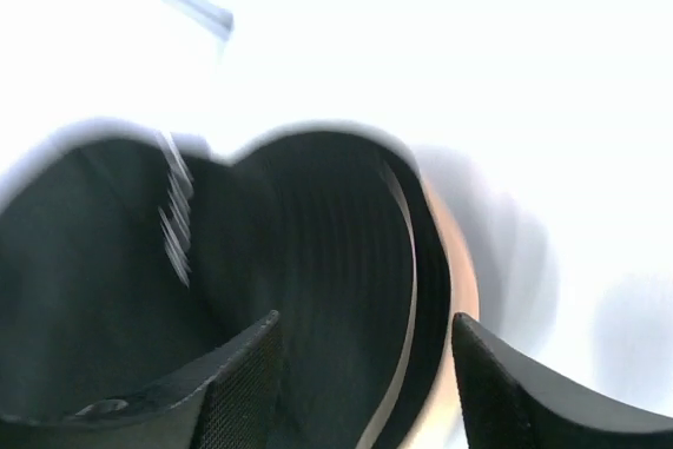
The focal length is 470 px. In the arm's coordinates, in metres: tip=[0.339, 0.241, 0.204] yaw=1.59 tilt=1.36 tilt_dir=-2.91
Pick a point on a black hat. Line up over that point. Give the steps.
Black hat: at (332, 275)
Spot straight below the gripper: (602, 374)
Error right in the picture ≈ -0.089 m
Error up in the picture ≈ 0.052 m
Picture right, in the arm's axes = (cos(yaw), sin(yaw)) = (cos(1.59), sin(1.59)) = (-0.019, 1.000)
Picture up, in the arm's axes = (-sin(yaw), cos(yaw)) = (-1.000, -0.019)
Move = error right × picture right + error up × picture up = -0.089 × (-0.019, 1.000) + 0.052 × (-1.000, -0.019) = (-0.050, -0.090) m
New position = tip + move = (0.339, 0.241) + (-0.050, -0.090) = (0.289, 0.151) m
Length of the move = √((-0.050)² + (-0.090)²) = 0.103 m
Already lined up (within 0.02 m)? 0.103 ≥ 0.02, so no
